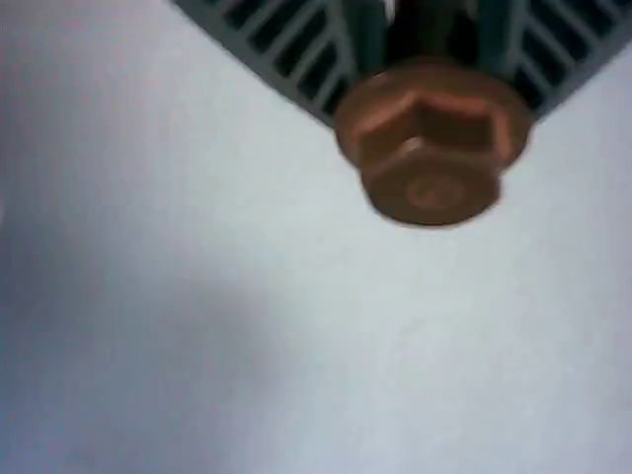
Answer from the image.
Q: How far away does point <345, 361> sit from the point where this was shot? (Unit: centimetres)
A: I'd estimate 27.3 cm.
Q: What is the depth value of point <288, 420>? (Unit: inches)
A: It's roughly 10.9 in from the lens.
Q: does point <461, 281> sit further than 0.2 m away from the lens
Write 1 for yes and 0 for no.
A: 1
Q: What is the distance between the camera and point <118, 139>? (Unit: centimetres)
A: It's about 28.4 cm away.
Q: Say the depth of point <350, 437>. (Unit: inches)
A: Close to 10.7 in.
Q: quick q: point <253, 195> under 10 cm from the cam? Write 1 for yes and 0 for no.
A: 0
